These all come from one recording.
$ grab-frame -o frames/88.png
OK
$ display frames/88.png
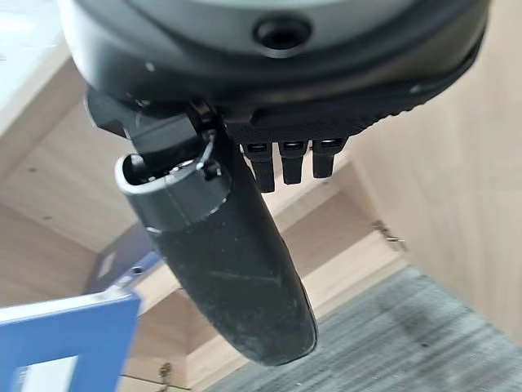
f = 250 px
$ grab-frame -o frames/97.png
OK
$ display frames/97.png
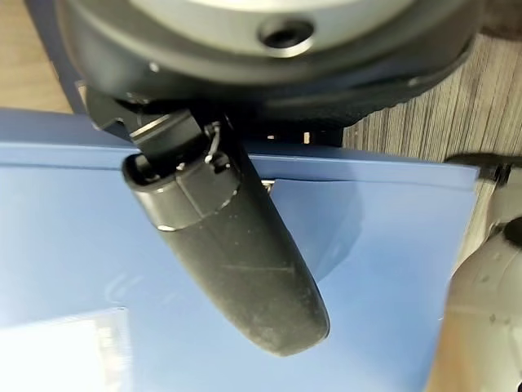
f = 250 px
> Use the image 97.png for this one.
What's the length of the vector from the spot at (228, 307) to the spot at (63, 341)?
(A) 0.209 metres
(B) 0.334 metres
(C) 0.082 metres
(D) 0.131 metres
(D) 0.131 metres
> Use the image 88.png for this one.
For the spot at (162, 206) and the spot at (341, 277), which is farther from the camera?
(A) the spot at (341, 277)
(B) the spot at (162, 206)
(A) the spot at (341, 277)
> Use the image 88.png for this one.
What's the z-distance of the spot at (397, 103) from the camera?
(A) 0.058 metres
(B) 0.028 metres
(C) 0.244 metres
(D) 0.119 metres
(A) 0.058 metres
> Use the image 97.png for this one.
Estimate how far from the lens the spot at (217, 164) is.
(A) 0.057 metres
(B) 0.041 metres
(A) 0.057 metres
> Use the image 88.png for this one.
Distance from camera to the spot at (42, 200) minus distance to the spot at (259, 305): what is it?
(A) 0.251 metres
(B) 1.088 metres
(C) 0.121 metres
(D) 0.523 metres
(D) 0.523 metres
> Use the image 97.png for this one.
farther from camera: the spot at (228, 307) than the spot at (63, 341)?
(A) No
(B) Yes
(A) No
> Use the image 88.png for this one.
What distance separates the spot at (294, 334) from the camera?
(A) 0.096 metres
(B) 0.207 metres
(A) 0.096 metres
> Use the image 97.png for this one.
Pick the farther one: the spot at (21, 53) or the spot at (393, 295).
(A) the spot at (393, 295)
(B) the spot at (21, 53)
(B) the spot at (21, 53)
